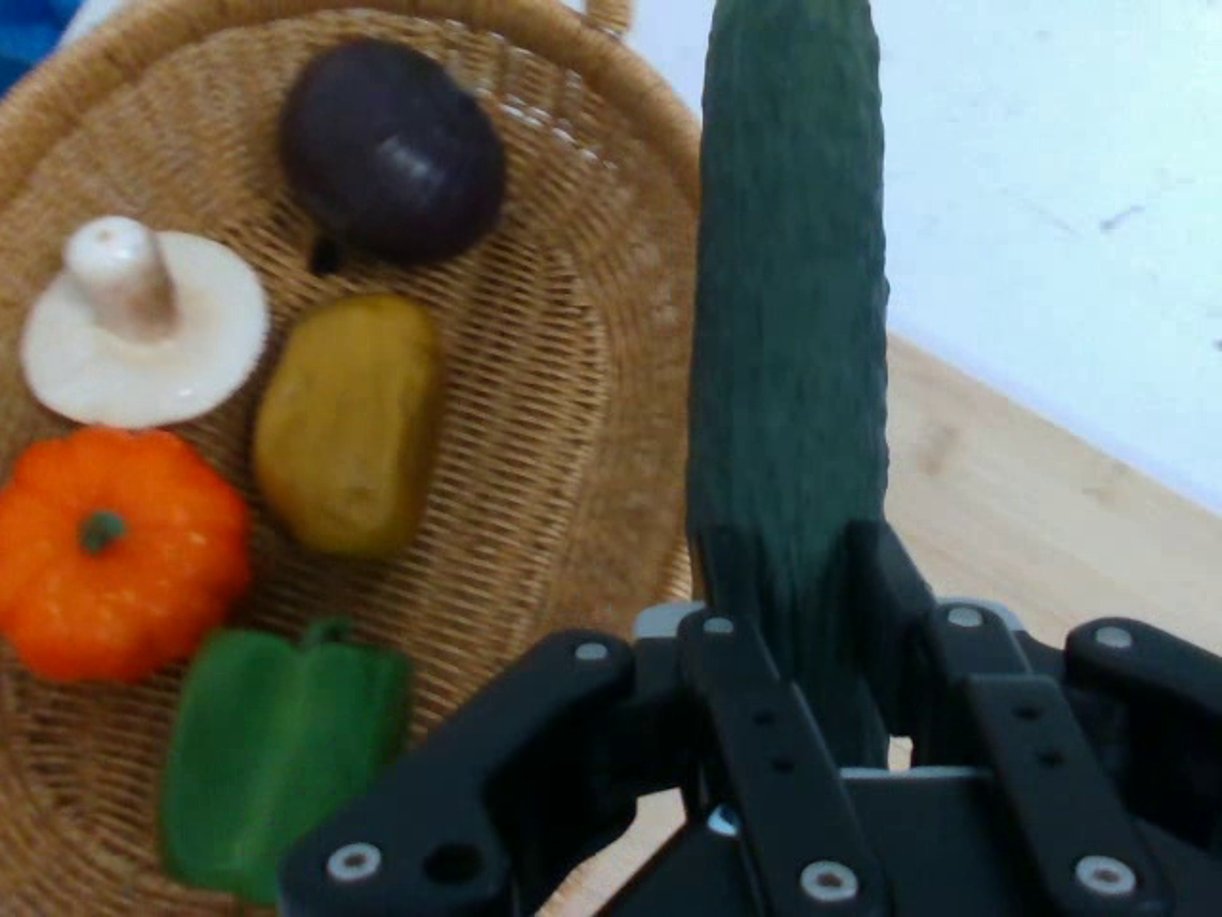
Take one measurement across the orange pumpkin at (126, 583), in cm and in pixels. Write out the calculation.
Real size ~ 7.8 cm
Edges: (126, 432), (126, 681)
Apparent size = 681 - 432 = 249 px
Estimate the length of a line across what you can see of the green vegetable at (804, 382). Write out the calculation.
Real size ~ 3.4 cm
Edges: (691, 381), (884, 383)
Apparent size = sqrt((884 - 691)**2 + (383 - 381)**2) = 193 px
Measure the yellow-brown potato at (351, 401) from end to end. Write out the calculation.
Real size ~ 8.6 cm
Edges: (330, 550), (366, 297)
Apparent size = sqrt((366 - 330)**2 + (550 - 297)**2) = 256 px
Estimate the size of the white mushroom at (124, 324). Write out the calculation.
Real size ~ 7.6 cm
Edges: (37, 303), (257, 358)
Apparent size = sqrt((257 - 37)**2 + (358 - 303)**2) = 227 px
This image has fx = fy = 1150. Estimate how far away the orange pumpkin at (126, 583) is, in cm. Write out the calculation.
Distance = focal length * real size / apparent size = 1150 * 7.8 / 249 = 36.0 cm
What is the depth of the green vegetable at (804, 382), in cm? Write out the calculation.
Distance = focal length * real size / apparent size = 1150 * 3.4 / 193 = 20.3 cm
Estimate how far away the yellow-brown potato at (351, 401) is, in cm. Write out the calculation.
Distance = focal length * real size / apparent size = 1150 * 8.6 / 256 = 38.6 cm
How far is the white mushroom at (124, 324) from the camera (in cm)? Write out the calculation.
Distance = focal length * real size / apparent size = 1150 * 7.6 / 227 = 38.5 cm
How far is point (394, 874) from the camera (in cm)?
10.3
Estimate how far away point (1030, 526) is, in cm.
44.2
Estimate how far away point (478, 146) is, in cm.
39.4
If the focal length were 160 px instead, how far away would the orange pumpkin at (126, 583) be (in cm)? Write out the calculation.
Distance = focal length * real size / apparent size = 160 * 7.8 / 249 = 5.0 cm
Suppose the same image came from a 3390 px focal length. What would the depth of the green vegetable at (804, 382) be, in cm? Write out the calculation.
Distance = focal length * real size / apparent size = 3390 * 3.4 / 193 = 59.7 cm
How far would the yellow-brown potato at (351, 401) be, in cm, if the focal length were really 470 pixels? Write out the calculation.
Distance = focal length * real size / apparent size = 470 * 8.6 / 256 = 15.8 cm
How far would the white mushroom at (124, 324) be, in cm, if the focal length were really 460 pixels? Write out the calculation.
Distance = focal length * real size / apparent size = 460 * 7.6 / 227 = 15.4 cm
